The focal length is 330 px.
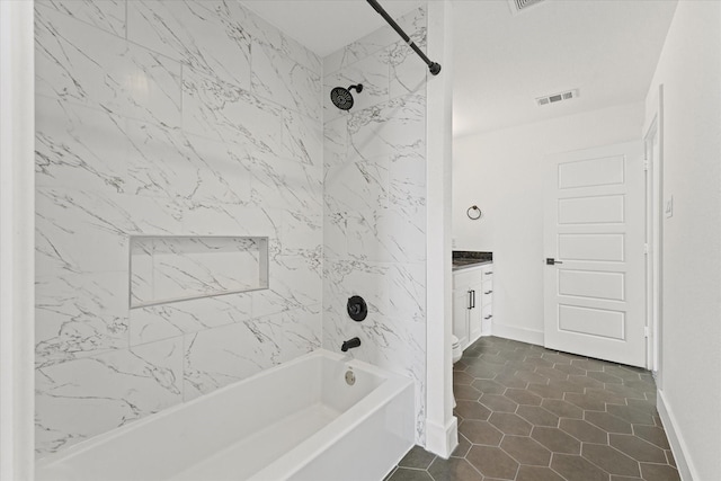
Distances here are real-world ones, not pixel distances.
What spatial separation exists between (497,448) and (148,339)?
6.25 ft

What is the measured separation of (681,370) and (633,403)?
0.86 meters

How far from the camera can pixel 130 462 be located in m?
1.39

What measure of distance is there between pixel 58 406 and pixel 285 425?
1085 mm

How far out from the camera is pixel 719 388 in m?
1.18

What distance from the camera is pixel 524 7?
6.26 feet

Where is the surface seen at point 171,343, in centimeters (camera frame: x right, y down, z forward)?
(-90, 49, 158)

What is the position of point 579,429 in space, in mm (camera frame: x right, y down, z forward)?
(1349, 1165, 2031)

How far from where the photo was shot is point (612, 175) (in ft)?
10.3

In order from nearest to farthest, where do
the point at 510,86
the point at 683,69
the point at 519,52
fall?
1. the point at 683,69
2. the point at 519,52
3. the point at 510,86

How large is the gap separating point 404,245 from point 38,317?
164cm

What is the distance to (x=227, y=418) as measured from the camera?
1.73 metres

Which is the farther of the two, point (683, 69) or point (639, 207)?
point (639, 207)

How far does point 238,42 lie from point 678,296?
274 centimetres

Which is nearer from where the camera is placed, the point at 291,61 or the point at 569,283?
the point at 291,61

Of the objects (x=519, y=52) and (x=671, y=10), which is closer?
(x=671, y=10)

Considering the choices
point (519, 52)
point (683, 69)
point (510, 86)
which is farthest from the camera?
point (510, 86)

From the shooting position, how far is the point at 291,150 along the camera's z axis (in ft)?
6.99

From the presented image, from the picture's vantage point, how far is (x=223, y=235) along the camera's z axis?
1.78 m

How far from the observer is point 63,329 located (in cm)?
128

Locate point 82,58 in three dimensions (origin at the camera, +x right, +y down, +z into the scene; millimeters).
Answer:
(-1114, -732, 1324)

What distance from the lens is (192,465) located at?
1.56 m

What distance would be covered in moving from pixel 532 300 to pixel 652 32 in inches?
102
